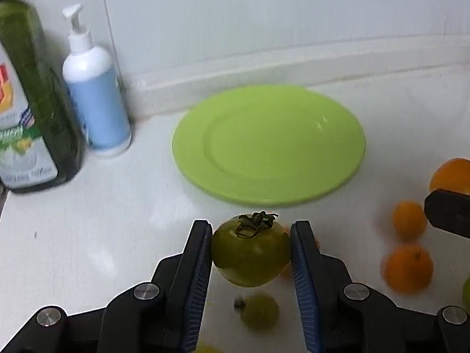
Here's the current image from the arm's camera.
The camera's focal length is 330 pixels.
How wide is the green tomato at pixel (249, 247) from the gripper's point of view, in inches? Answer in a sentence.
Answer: The green tomato at pixel (249, 247) is approximately 1.0 in in width.
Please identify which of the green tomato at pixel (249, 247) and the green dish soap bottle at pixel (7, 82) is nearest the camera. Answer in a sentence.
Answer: Measured from the camera, the closer of the green tomato at pixel (249, 247) and the green dish soap bottle at pixel (7, 82) is the green tomato.
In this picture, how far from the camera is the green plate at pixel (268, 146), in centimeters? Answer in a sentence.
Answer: The camera is separated from the green plate at pixel (268, 146) by 38.3 cm.
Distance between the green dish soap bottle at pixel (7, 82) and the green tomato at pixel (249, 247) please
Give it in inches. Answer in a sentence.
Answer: The green dish soap bottle at pixel (7, 82) and the green tomato at pixel (249, 247) are 11.6 in apart.
